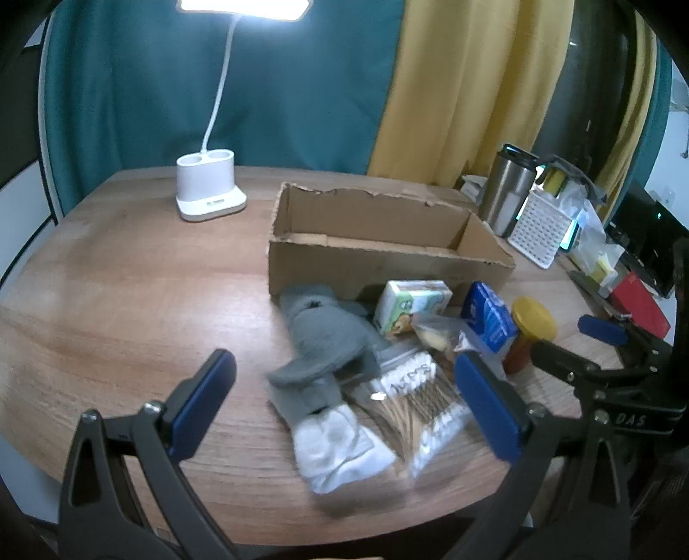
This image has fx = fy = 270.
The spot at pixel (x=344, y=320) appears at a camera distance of 18 cm.
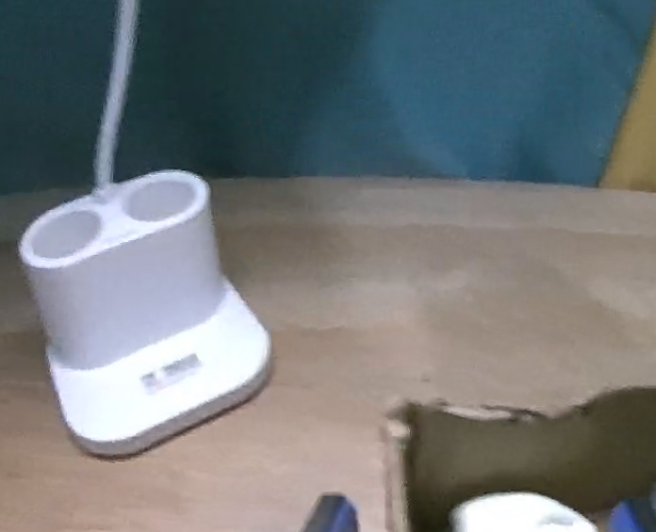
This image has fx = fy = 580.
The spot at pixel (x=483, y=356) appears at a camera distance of 27 cm.
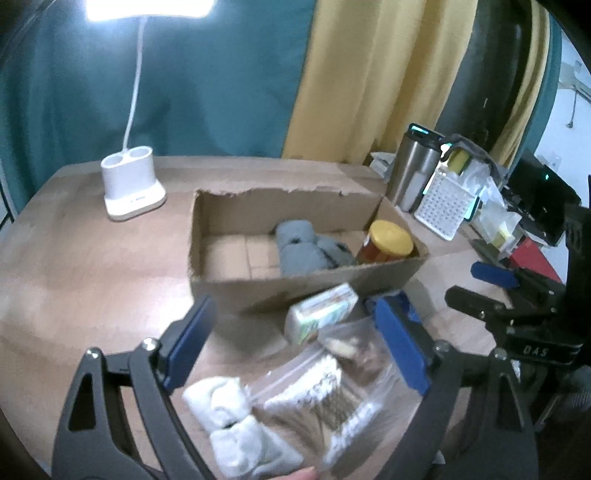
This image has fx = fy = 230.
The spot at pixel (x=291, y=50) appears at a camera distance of 33 cm.
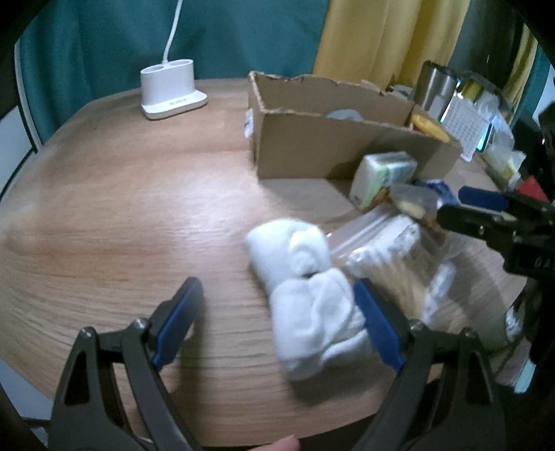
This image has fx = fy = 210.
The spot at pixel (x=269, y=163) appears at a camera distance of 17 cm.
